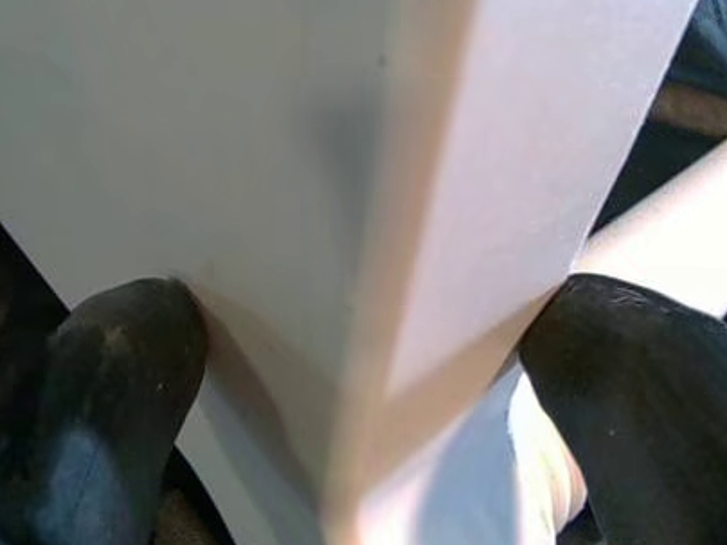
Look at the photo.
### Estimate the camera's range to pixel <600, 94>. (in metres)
Pixel <600, 94> sits about 0.069 m away.

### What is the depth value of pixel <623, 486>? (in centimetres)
7.8 cm or so.

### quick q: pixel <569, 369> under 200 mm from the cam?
yep

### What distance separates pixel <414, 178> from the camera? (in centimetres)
Around 6.1 cm.

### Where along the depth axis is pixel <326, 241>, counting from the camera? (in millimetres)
Around 70 mm.

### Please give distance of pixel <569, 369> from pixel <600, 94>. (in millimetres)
My estimate is 34 mm.

